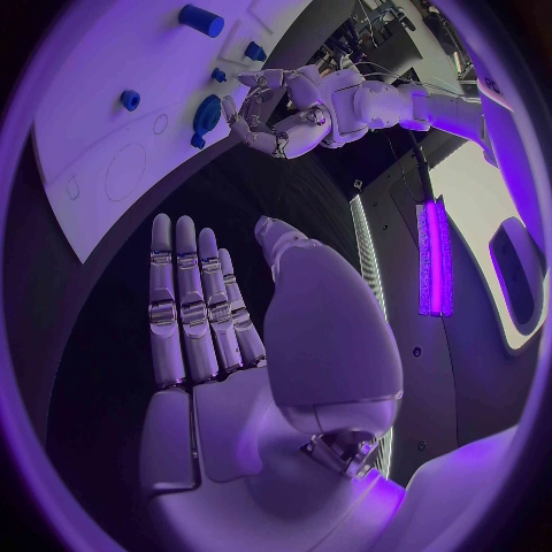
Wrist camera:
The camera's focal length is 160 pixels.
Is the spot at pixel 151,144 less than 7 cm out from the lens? Nope.
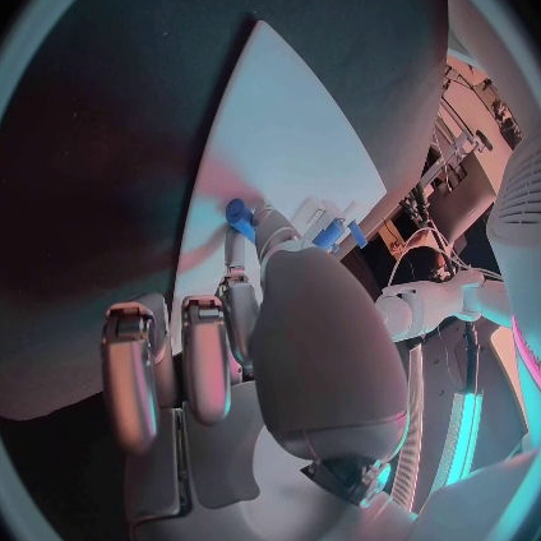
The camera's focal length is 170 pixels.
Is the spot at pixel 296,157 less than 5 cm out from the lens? Nope.
